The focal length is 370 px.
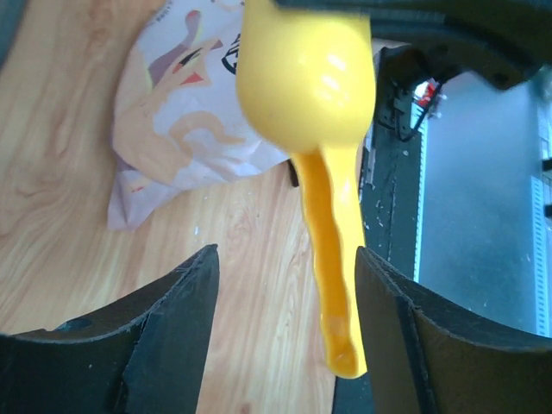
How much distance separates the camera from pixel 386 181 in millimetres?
558

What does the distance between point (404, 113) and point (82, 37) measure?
1.514 ft

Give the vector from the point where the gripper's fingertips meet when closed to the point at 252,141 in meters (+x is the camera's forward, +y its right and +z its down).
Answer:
(0.119, -0.021, -0.066)

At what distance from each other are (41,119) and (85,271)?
0.147 m

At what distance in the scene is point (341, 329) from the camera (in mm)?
178

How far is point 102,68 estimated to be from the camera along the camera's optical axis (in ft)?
1.274

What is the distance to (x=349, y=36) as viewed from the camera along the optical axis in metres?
0.140

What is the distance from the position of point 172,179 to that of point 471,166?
1.879 feet

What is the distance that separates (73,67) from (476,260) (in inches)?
25.57

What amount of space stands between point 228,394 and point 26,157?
0.303 m

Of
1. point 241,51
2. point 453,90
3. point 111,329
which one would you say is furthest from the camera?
point 453,90

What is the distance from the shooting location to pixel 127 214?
1.196ft

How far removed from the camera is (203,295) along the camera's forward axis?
0.392 ft

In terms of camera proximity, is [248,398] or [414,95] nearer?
[248,398]

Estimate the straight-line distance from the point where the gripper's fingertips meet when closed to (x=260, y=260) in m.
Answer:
0.291

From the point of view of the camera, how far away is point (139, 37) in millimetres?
348

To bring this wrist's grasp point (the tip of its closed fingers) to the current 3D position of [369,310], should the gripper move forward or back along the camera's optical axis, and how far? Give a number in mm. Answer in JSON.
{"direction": "back", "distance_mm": 30}

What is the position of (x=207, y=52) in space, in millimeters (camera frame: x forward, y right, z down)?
(283, -52, -117)

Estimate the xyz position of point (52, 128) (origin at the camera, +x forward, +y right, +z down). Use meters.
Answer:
(0.356, -0.210, -0.073)

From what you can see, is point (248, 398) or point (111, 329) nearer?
point (111, 329)

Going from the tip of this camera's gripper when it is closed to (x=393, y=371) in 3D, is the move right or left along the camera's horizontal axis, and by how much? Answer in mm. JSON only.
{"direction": "right", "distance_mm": 26}

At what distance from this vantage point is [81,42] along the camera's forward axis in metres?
0.383

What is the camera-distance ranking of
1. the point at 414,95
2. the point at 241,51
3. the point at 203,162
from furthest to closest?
the point at 414,95, the point at 203,162, the point at 241,51

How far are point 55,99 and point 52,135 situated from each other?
0.037 m

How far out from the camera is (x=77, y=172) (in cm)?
35.9

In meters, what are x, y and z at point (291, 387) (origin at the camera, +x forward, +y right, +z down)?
(0.426, 0.018, 0.208)

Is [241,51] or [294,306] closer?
[241,51]
